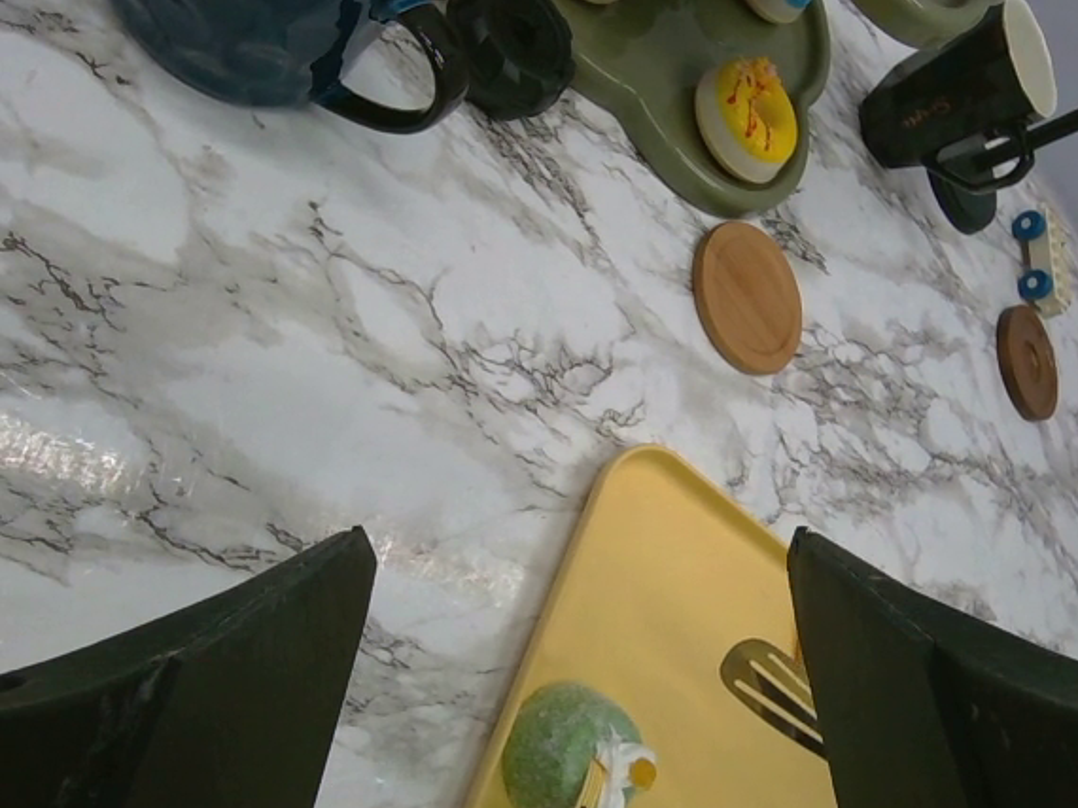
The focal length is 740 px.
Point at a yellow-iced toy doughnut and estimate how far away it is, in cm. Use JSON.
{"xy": [742, 101], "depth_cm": 40.3}
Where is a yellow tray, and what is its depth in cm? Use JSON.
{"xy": [670, 578], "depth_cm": 35.7}
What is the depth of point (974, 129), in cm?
50.5
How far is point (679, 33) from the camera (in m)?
0.416
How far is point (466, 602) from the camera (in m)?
0.289
